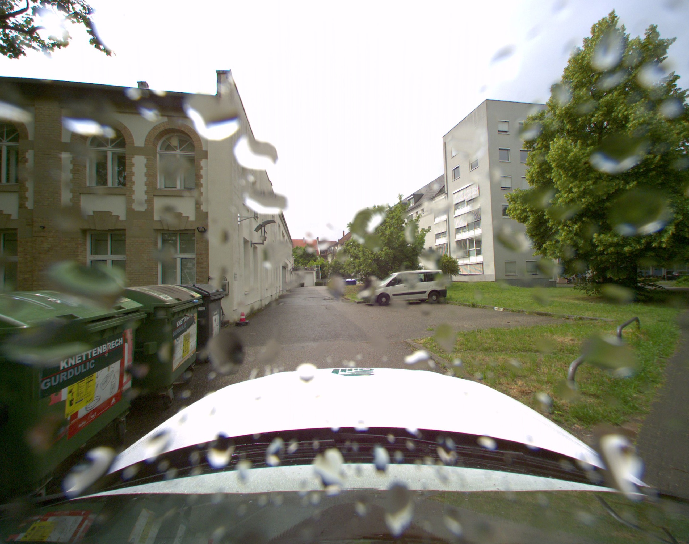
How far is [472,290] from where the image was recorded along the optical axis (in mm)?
19408

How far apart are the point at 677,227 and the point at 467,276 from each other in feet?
69.5

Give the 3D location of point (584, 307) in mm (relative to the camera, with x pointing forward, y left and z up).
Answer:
(9329, -8520, -1342)

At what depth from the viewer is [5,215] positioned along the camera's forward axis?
792 cm

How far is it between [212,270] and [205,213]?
1945mm

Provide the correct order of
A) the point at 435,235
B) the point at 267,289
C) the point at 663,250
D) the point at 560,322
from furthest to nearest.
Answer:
the point at 435,235 → the point at 267,289 → the point at 663,250 → the point at 560,322

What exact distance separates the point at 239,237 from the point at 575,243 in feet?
48.2

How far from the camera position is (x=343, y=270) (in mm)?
70687

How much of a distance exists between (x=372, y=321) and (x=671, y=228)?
11.2 meters

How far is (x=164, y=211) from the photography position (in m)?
8.79

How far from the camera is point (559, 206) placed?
12.5m

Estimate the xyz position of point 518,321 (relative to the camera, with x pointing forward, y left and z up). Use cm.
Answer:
(764, -502, -148)

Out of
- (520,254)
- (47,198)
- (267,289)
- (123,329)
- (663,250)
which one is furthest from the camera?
(520,254)

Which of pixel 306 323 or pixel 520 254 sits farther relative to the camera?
pixel 520 254

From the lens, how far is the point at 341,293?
2375cm

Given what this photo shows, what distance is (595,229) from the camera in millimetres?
11606

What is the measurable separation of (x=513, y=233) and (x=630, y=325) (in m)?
25.1

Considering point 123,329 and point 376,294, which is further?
point 376,294

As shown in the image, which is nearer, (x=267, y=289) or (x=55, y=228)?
(x=55, y=228)

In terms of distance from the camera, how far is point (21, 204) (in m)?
8.01

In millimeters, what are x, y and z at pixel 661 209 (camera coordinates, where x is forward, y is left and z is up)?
(9480, -11490, 2197)

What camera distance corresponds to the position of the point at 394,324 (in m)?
7.64

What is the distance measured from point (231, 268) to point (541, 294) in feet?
57.7
